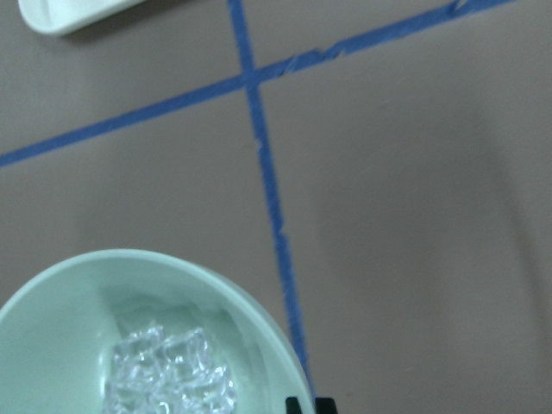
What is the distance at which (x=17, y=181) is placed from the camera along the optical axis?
32.5 cm

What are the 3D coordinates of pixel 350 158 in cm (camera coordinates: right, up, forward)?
(4.7, 3.0, 25.2)

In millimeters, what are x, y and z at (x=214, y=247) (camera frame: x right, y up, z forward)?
(-44, -29, 278)

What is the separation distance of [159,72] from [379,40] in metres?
0.155

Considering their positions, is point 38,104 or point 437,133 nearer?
point 437,133

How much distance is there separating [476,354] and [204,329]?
15.9 centimetres

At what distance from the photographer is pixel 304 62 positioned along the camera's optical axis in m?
0.260

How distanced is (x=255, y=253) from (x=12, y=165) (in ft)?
0.723

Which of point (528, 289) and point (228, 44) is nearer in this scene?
point (528, 289)

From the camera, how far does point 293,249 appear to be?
263 millimetres

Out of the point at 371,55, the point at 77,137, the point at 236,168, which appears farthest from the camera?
the point at 77,137

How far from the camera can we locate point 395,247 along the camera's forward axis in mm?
245

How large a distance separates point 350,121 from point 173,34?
0.143 meters

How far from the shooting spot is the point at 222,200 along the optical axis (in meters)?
0.276

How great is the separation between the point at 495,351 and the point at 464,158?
0.114 metres

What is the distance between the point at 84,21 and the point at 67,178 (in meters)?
0.119

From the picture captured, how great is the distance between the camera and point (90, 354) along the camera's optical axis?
0.198m

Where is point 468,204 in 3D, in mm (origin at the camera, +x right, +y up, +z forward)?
(113, 1, 234)

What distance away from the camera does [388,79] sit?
24.6cm

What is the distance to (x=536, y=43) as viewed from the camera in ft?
0.734

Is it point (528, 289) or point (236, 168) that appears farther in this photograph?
point (236, 168)

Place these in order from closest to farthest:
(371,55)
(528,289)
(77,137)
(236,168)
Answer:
(528,289) < (371,55) < (236,168) < (77,137)

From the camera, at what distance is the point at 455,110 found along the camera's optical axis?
23.6cm
